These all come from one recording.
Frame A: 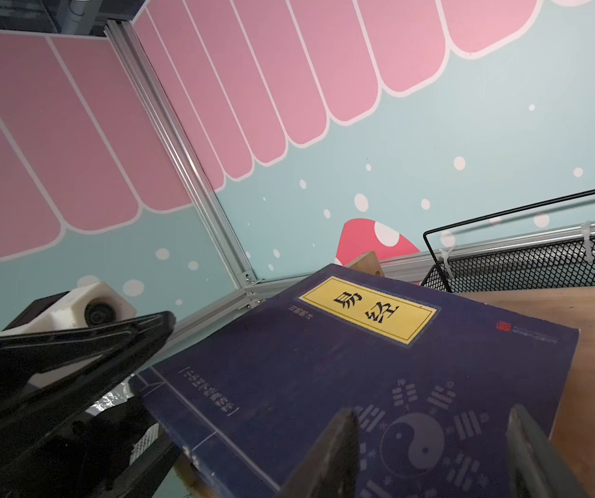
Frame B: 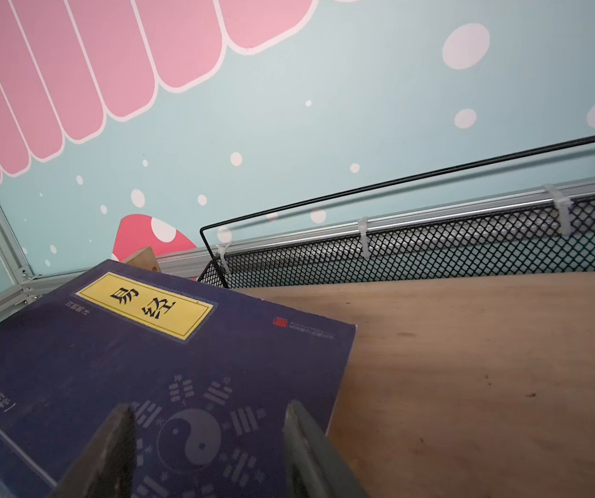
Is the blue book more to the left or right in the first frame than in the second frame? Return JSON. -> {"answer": "right"}
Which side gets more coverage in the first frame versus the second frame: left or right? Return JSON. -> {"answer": "left"}
